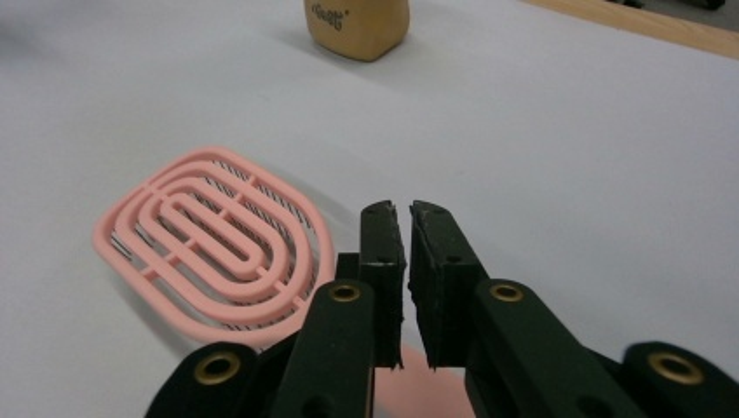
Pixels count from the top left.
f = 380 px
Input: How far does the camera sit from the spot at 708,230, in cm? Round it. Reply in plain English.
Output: The camera sees the spot at 708,230 at a depth of 19cm.
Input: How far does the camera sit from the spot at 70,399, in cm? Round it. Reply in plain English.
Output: The camera sees the spot at 70,399 at a depth of 15cm.
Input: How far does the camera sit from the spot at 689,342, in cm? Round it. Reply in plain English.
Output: The camera sees the spot at 689,342 at a depth of 15cm.
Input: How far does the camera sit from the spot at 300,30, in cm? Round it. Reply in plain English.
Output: The camera sees the spot at 300,30 at a depth of 33cm.
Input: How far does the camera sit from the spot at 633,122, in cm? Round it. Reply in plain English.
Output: The camera sees the spot at 633,122 at a depth of 24cm.
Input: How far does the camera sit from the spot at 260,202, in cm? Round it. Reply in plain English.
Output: The camera sees the spot at 260,202 at a depth of 17cm.
